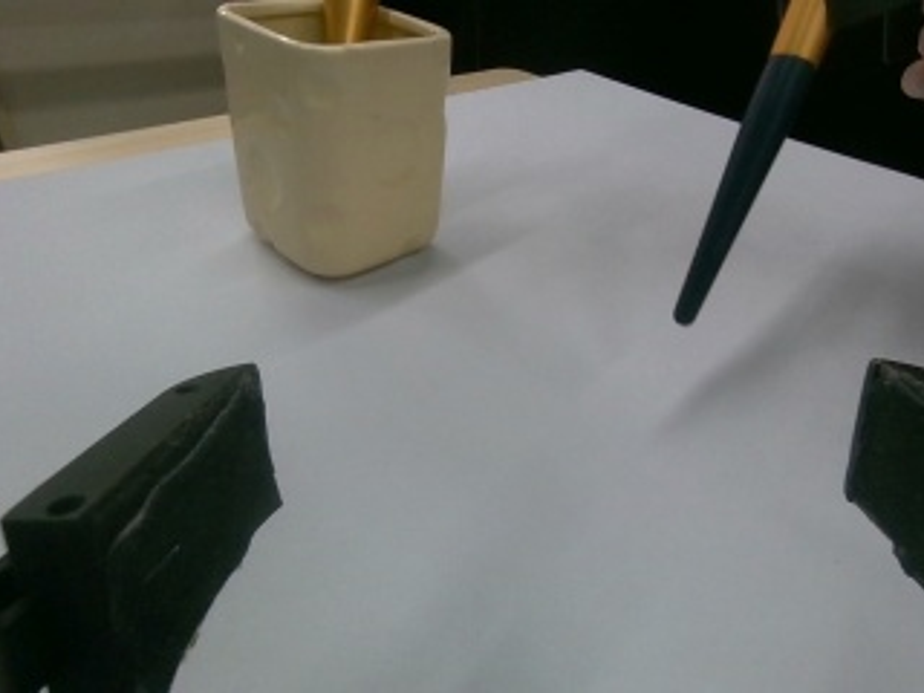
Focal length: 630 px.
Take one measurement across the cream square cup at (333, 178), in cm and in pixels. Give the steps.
Physical size ~ 10.1 cm
Opposite edges: (333, 44), (333, 275)
Size in pixels = 275 - 44 = 231 px
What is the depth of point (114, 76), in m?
1.300
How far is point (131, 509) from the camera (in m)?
0.061
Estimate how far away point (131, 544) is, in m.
0.060
